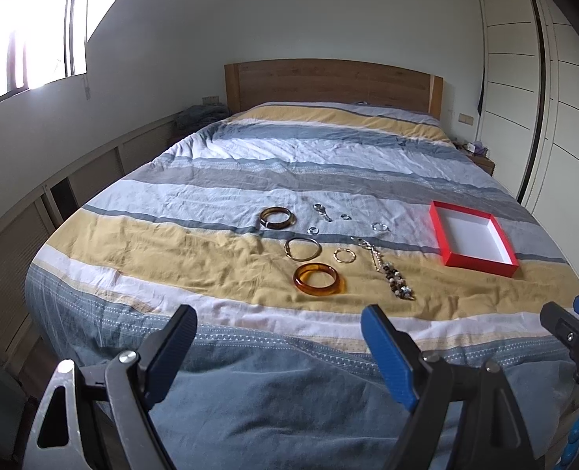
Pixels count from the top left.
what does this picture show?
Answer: a robot gripper's view of a bed with jewelry-like items and a tray spread out on top.
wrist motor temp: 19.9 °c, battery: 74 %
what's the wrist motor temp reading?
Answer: 19.9 °c
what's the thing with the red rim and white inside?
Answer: it's a shallow rectangular tray or box, red around the edges and white inside.
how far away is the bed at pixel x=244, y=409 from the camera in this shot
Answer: As far as I can tell, the bed at pixel x=244, y=409 is 7.8 inches from the camera.
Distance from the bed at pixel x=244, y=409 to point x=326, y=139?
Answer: The segment joining point x=326, y=139 and the bed at pixel x=244, y=409 has a length of 44.6 inches.
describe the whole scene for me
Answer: a bedroom with grey walls, a bright window on the left and pale wardrobe doors on the right. a big bed with a striped cover fills most of the view, and bangles, other small jewelry-like pieces and a red and white tray are laid out on it. dark gripper fingers poke in from the bottom and right edges.
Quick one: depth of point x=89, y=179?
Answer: Point x=89, y=179 sits 42.4 inches from the camera.
